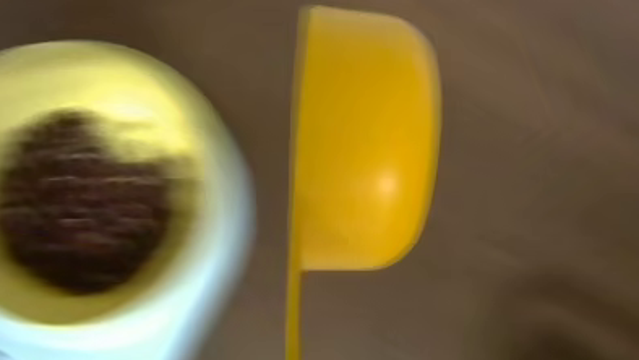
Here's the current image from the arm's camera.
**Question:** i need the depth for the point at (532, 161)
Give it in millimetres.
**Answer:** 359 mm

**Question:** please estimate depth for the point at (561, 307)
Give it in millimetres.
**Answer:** 345 mm

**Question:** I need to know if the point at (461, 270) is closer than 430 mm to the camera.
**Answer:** yes

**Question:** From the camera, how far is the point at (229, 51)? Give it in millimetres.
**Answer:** 327 mm

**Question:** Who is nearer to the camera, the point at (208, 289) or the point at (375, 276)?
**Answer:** the point at (208, 289)

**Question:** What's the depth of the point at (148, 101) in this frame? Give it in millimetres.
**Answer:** 245 mm

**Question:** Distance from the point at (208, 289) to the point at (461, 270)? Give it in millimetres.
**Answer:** 160 mm

